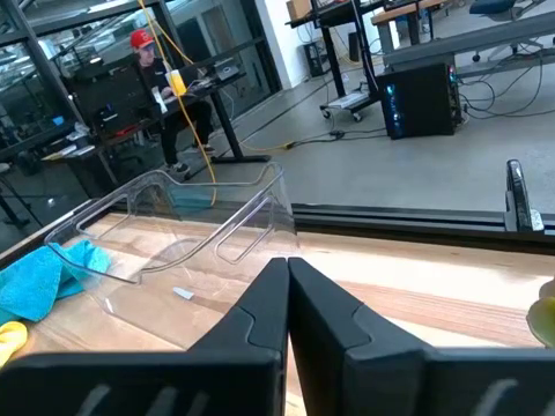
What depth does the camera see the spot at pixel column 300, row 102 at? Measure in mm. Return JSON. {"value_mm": 4574}
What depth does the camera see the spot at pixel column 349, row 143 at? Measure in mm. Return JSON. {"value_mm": 3071}
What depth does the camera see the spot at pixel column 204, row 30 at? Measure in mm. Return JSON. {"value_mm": 4174}
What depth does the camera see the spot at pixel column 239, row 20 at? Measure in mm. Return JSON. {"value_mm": 4473}
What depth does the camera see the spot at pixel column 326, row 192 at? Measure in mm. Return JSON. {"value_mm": 2453}
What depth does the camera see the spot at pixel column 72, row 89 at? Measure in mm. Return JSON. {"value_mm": 2081}
